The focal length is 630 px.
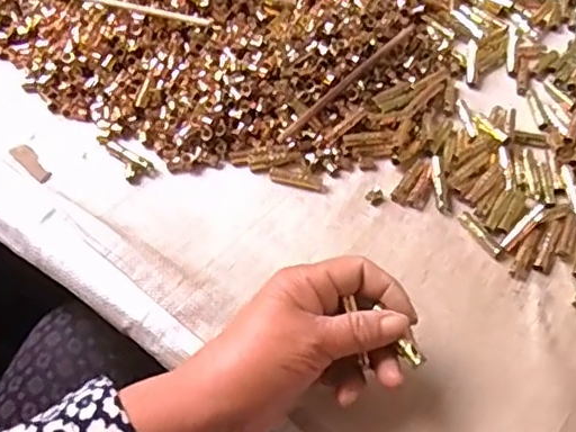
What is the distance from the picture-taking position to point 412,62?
1.738 feet

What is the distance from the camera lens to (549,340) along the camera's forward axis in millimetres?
396

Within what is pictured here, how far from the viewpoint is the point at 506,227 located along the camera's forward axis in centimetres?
44.1

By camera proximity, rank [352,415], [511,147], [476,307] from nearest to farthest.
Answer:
[352,415] → [476,307] → [511,147]

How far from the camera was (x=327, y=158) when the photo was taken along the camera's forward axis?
479 mm

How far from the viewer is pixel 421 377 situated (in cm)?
37.8

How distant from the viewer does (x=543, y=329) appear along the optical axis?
401 mm

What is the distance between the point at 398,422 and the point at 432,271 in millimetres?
110

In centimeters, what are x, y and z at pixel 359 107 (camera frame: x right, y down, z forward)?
(5.6, -8.6, 49.6)

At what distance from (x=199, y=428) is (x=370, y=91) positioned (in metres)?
0.306

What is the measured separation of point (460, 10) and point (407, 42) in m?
0.094

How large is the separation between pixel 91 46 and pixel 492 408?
41.0 cm

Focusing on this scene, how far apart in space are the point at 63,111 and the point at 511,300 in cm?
36.3

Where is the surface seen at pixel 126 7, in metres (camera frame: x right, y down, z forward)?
(-0.138, -0.178, 0.545)

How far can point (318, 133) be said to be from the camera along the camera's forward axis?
1.598 feet

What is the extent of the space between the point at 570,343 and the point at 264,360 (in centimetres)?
21.0

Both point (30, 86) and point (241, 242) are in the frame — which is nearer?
point (241, 242)

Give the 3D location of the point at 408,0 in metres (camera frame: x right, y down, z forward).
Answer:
(0.108, -0.193, 0.559)

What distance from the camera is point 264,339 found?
31.1 centimetres

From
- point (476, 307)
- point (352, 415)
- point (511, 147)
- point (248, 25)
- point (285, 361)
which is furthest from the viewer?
point (248, 25)

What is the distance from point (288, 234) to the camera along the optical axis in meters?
0.446

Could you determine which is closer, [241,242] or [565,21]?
[241,242]

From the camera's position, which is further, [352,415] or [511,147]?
[511,147]
